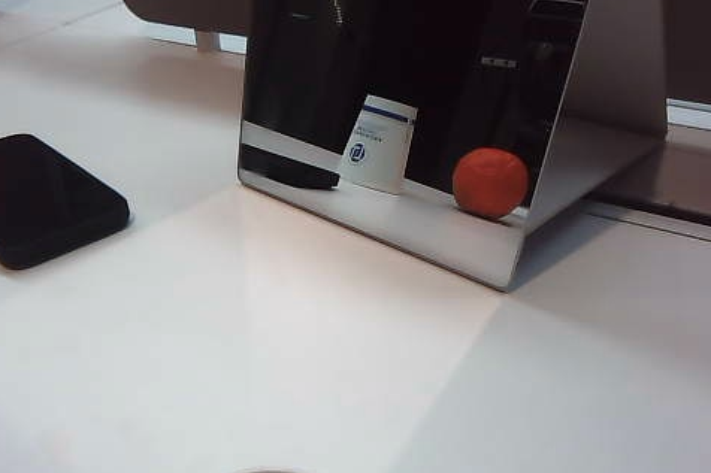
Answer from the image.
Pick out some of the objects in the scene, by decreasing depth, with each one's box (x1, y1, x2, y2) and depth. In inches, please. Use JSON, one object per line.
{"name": "small white container", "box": [339, 95, 417, 194], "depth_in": 14.7}
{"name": "orange ball", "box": [453, 148, 529, 219], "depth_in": 13.2}

